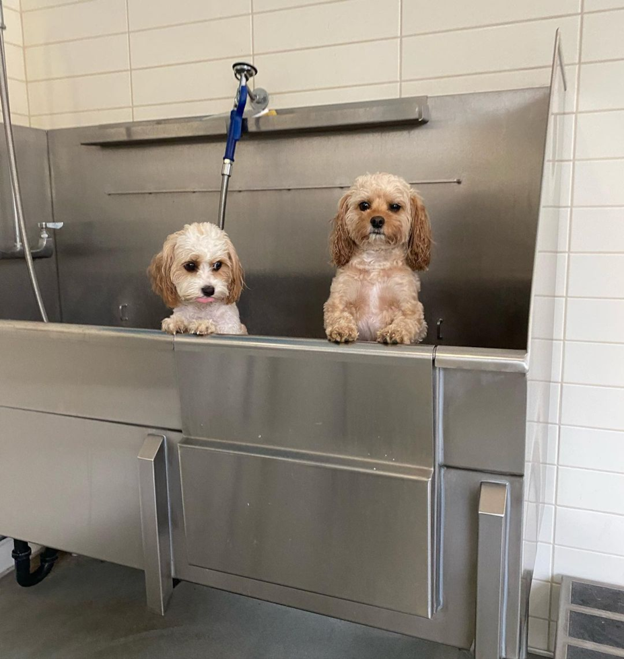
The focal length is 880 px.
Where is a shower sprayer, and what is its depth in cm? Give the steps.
Position in the image: (237, 125)
Endpoints: (219, 226), (252, 64)
Apparent size = sqrt((252 - 219)^2 + (226 - 64)^2) = 165 px
True size ≈ 39.7 cm
Depth = focal length * true size / apparent size = 880 * 39.7 / 165 = 211.7 cm
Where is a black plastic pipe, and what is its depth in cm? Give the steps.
Position in the image: (25, 563)
Endpoints: (11, 554), (50, 571)
Apparent size = sqrt((50 - 11)^2 + (571 - 554)^2) = 43 px
True size ≈ 11.2 cm
Depth = focal length * true size / apparent size = 880 * 11.2 / 43 = 229.2 cm
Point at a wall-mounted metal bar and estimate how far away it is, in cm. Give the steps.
Position in the image: (279, 189)
Endpoints: (109, 194), (459, 181)
Apparent size = sqrt((459 - 109)^2 + (194 - 181)^2) = 350 px
True size ≈ 81.2 cm
Depth = focal length * true size / apparent size = 880 * 81.2 / 350 = 204.2 cm
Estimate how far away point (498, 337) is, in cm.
204.3
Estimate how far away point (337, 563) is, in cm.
155.5
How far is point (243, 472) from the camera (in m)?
1.588
